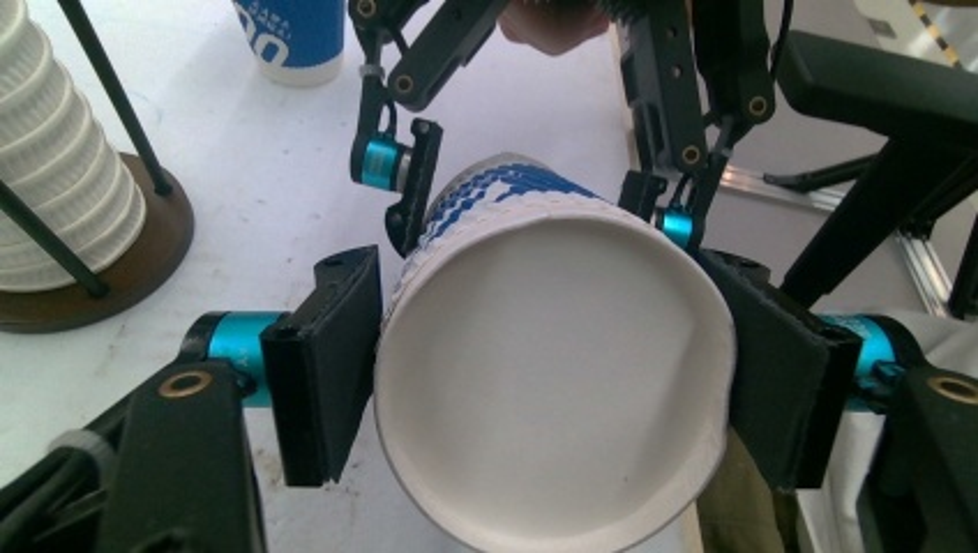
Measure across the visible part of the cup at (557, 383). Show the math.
Physical size: about 6.2 cm
Edge pixels: (395, 293), (713, 471)
Size in pixels = sqrt((713 - 395)^2 + (471 - 293)^2) = 364 px
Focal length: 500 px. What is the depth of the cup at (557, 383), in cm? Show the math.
Depth = focal length * physical size / size in pixels = 500 * 6.2 / 364 = 8.5 cm
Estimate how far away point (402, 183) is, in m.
0.148
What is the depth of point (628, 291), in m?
0.083
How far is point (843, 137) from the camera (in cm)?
144.7
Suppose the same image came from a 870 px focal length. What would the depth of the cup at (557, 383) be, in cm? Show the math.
Depth = focal length * physical size / size in pixels = 870 * 6.2 / 364 = 14.8 cm
